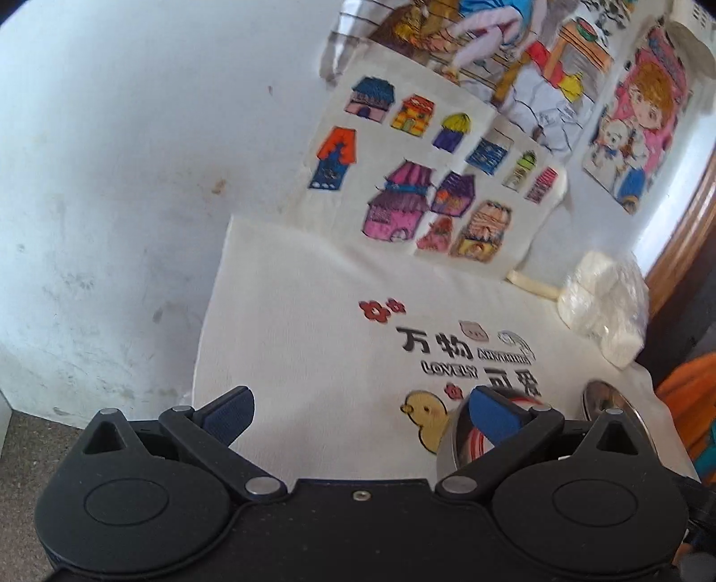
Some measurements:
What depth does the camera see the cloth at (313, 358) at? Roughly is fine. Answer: Roughly 25 cm
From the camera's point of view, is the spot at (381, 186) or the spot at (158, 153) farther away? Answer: The spot at (381, 186)
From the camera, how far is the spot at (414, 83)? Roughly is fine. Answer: Roughly 30 cm
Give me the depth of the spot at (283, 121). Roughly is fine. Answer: Roughly 30 cm
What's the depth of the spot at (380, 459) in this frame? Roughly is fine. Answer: Roughly 20 cm
